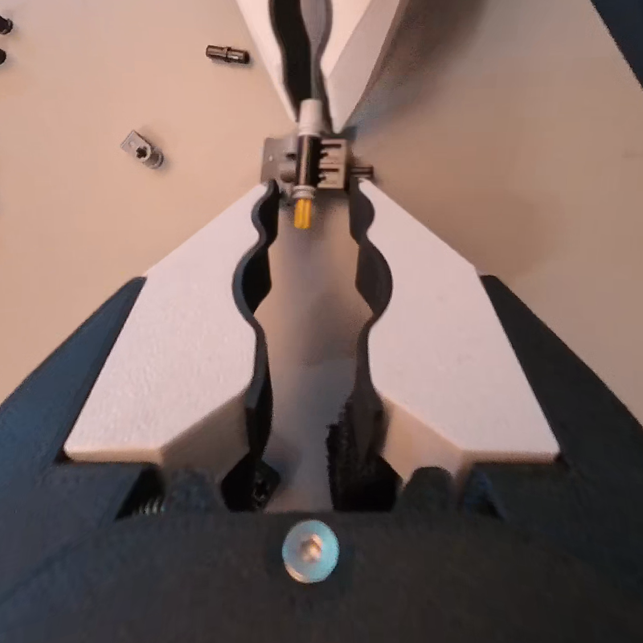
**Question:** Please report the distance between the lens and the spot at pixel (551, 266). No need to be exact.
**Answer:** 14 cm

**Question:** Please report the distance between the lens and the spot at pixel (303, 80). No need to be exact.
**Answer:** 14 cm

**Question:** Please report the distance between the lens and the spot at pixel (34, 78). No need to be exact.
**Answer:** 17 cm

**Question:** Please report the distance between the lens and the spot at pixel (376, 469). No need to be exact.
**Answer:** 16 cm

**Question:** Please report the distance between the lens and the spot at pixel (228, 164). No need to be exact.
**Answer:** 16 cm

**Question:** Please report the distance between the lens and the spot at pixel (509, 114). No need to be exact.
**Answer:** 14 cm

